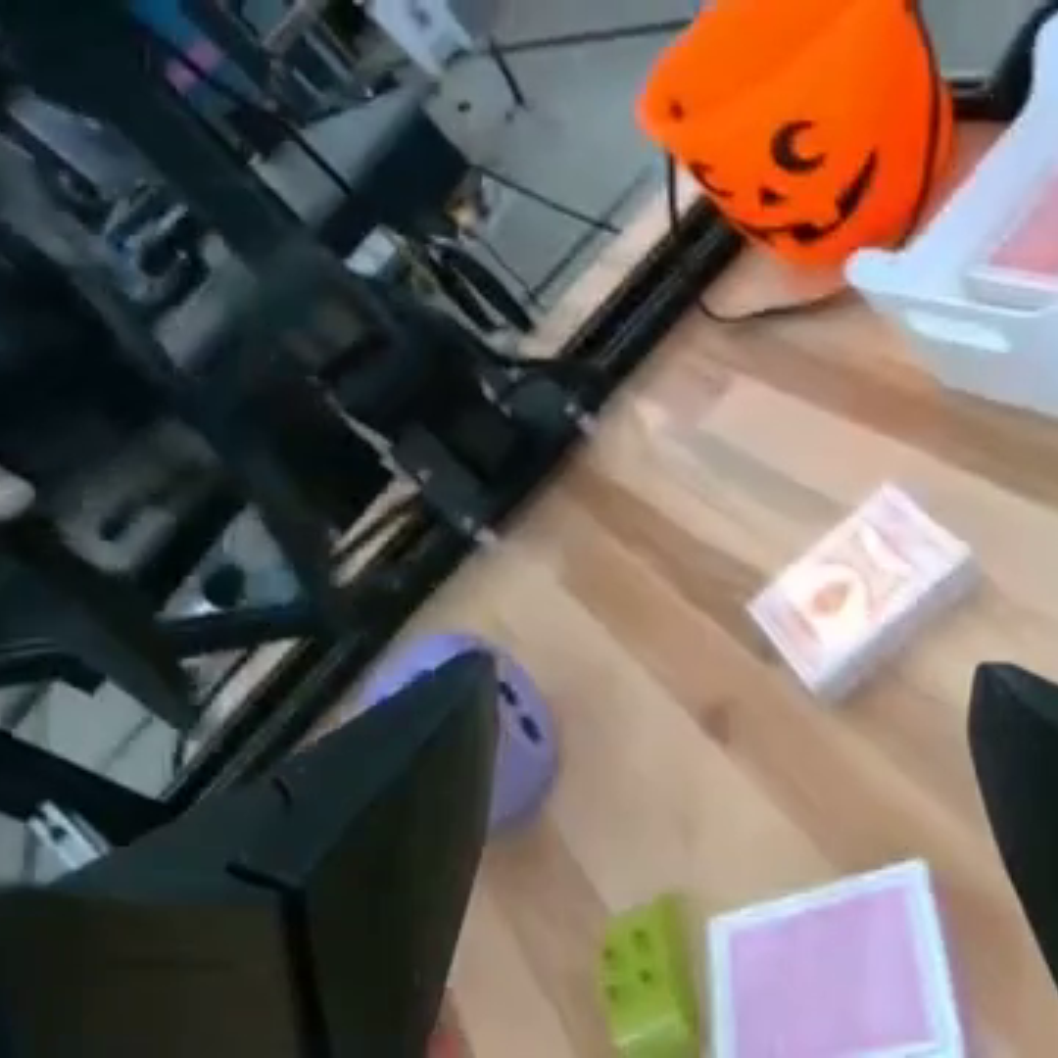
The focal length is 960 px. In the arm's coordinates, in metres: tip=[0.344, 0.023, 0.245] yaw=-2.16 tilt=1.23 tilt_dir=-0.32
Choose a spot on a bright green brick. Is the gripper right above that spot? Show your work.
Bright green brick: at (650, 1003)
Where the gripper would land: right of the image
Error right in the image ≈ -0.191 m
Error up in the image ≈ 0.071 m
Image right, in the arm's axes = (cos(yaw), sin(yaw)) = (cos(-2.16), sin(-2.16)) = (-0.556, -0.831)
Image up, in the arm's axes = (-sin(yaw), cos(yaw)) = (0.831, -0.556)
Move = error right × image right + error up × image up = -0.191 × (-0.556, -0.831) + 0.071 × (0.831, -0.556) = (0.165, 0.119) m
Goal = tip + move = (0.344, 0.023) + (0.165, 0.119) = (0.509, 0.142) m
Distance to move = √(0.165² + 0.119²) = 0.203 m
Lined up (within 0.02 m)? 0.203 ≥ 0.02, so no
